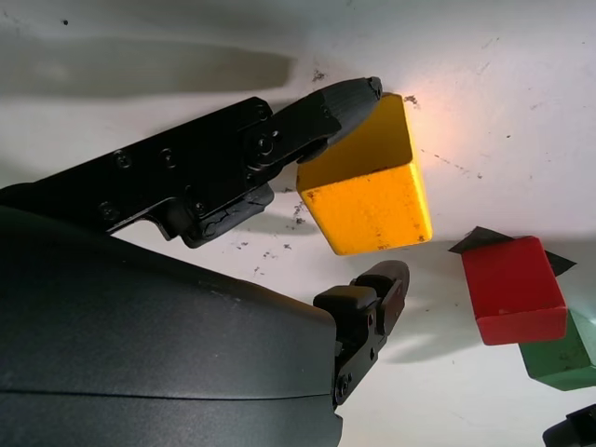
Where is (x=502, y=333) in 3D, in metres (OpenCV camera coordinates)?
(0.120, 0.067, 0.222)

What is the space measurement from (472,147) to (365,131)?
0.215ft

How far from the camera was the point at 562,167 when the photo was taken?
18.4 centimetres

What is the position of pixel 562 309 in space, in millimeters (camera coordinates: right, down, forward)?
(138, 46, 194)

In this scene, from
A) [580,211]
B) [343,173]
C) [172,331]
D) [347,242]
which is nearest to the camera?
[172,331]

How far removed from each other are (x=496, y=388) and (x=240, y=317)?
0.442 metres

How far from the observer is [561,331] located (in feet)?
0.699

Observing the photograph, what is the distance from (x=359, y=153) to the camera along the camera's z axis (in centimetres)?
14.2

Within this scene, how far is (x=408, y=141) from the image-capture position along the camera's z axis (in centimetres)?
13.6

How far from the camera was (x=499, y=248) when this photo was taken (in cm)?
22.9

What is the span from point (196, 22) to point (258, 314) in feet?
0.409

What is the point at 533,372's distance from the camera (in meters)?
0.286

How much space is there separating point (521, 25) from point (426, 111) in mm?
46

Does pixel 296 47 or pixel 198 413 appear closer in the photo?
pixel 198 413

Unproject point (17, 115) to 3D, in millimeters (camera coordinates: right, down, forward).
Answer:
(-146, -55, 184)

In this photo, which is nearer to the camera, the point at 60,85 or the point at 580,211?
the point at 60,85

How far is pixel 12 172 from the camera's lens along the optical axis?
215mm

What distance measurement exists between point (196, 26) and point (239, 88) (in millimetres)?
30

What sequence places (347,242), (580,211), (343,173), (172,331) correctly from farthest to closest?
(580,211), (347,242), (343,173), (172,331)

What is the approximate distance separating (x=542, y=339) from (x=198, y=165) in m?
0.236

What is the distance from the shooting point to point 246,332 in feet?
0.236

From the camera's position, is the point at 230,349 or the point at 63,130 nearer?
the point at 230,349

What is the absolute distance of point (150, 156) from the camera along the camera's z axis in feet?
0.258
